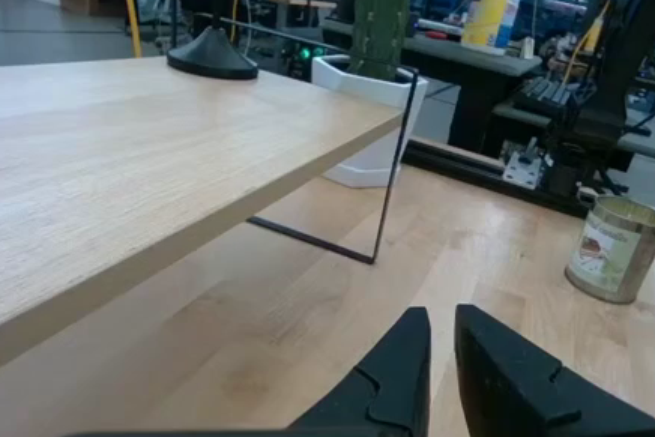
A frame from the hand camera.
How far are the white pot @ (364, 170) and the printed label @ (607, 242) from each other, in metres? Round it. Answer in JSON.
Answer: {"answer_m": 0.30}
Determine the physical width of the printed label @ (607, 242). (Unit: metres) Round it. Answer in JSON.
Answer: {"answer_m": 0.05}
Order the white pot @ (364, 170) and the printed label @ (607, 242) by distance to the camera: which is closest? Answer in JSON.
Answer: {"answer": "printed label"}
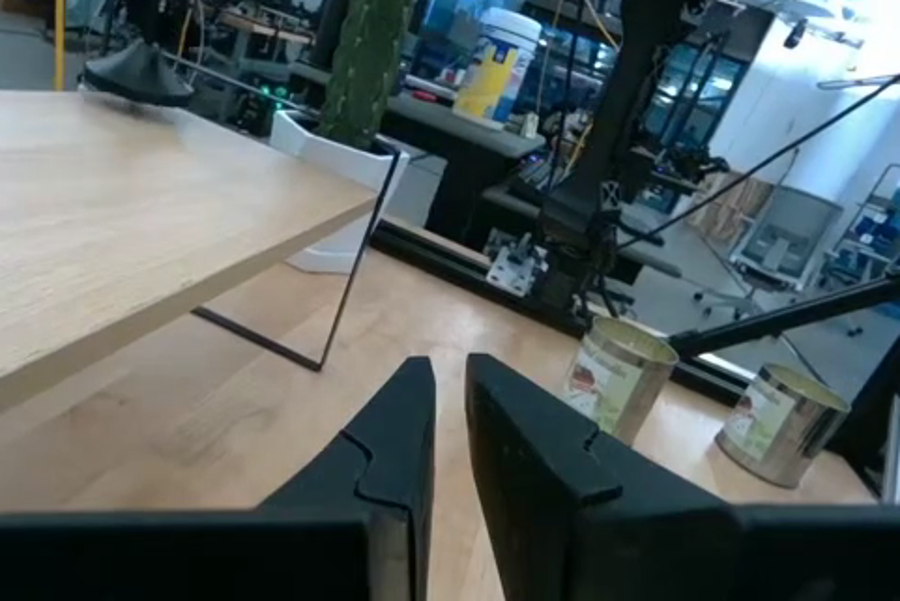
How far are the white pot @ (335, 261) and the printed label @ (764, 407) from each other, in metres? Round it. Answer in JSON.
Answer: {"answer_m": 0.43}
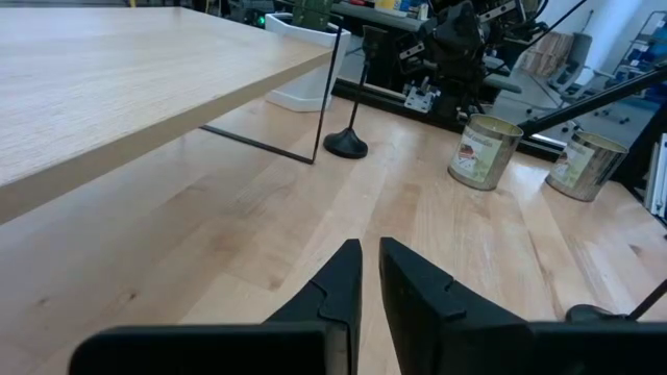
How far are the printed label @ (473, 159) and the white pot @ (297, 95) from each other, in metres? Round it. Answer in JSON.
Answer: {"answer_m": 0.31}
